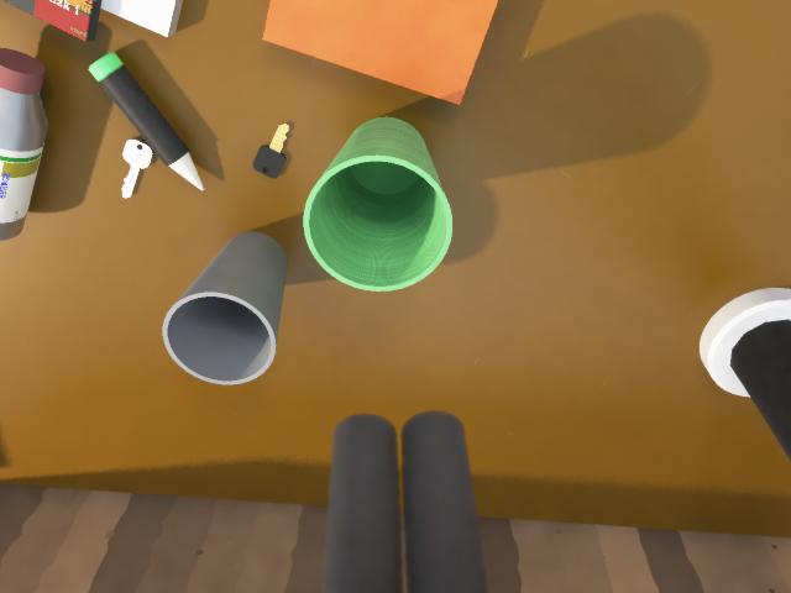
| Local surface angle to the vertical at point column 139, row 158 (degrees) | 90° |
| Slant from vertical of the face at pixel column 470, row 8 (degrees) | 90° |
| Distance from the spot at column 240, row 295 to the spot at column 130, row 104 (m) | 0.141 m |
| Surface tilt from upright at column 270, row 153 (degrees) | 88° |
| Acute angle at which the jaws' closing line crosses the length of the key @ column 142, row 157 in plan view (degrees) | 61° |
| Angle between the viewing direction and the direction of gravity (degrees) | 31° |
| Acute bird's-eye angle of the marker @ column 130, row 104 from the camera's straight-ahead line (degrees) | 34° |
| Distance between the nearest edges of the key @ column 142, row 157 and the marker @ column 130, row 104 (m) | 0.006 m |
